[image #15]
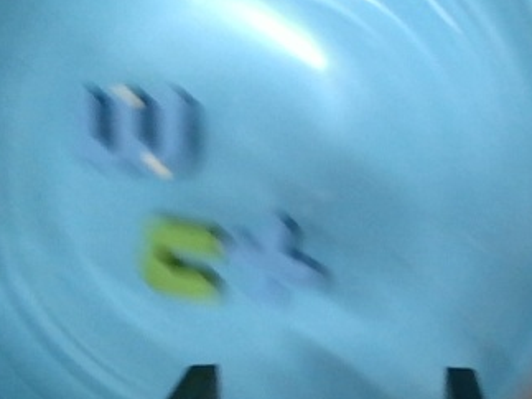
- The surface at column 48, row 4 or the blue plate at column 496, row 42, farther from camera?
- The surface at column 48, row 4
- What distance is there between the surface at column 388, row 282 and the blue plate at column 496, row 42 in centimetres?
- Approximately 7.8 centimetres
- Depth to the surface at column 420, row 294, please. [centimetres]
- Approximately 19.2 centimetres
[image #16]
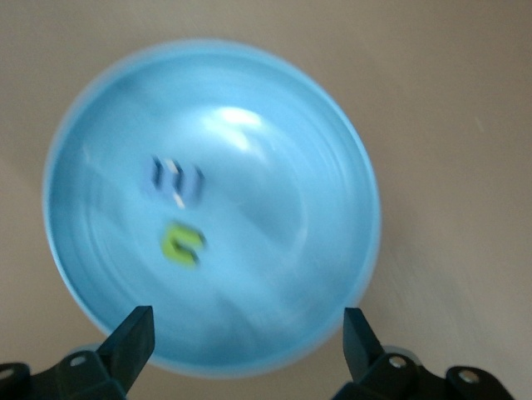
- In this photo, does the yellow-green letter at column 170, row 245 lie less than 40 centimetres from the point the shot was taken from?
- Yes
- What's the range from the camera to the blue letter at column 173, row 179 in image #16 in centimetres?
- Approximately 20.5 centimetres
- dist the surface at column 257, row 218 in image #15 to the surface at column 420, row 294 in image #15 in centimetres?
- Approximately 5.5 centimetres
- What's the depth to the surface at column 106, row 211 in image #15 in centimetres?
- Approximately 21.0 centimetres
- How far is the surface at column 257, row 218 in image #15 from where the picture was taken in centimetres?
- Approximately 20.0 centimetres
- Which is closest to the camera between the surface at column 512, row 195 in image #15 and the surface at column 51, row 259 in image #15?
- The surface at column 512, row 195 in image #15
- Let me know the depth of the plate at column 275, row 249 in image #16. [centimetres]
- Approximately 21.4 centimetres
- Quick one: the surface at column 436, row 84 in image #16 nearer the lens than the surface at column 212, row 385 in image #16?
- Yes
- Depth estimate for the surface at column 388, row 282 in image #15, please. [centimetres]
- Approximately 19.4 centimetres
